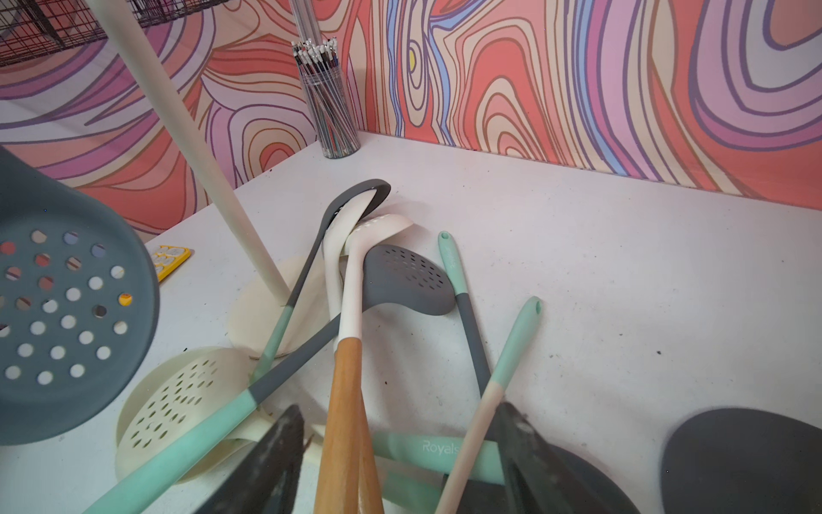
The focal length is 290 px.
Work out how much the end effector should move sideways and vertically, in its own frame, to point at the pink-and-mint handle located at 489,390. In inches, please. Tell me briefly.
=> Go 2.8 inches to the right and 3.9 inches down.
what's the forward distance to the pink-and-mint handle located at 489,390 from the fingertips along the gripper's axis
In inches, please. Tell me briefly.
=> Approximately 3.7 inches.
